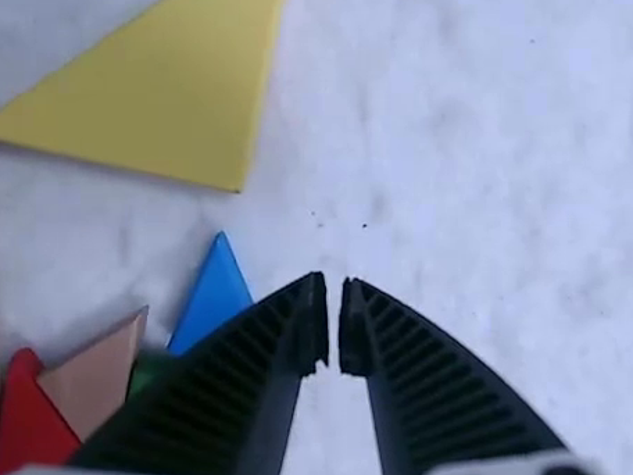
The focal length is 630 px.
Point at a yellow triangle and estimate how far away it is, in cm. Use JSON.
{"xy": [165, 93], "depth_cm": 15.5}
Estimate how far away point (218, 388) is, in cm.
9.5
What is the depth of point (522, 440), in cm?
8.4
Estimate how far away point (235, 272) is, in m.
0.166
